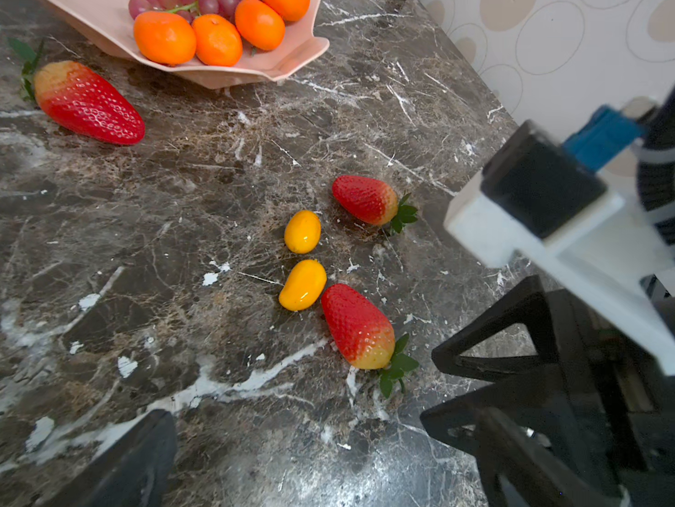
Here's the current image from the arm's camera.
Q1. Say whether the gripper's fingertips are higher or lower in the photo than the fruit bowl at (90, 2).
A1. lower

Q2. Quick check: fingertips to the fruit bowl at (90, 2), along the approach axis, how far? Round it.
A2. approx. 24cm

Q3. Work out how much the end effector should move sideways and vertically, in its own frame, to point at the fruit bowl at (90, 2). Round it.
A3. left by 18cm, then up by 14cm

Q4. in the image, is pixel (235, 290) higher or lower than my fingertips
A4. higher

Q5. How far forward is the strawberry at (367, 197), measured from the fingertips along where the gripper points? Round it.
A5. approx. 19cm

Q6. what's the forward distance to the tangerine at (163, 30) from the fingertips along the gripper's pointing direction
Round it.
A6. approx. 21cm

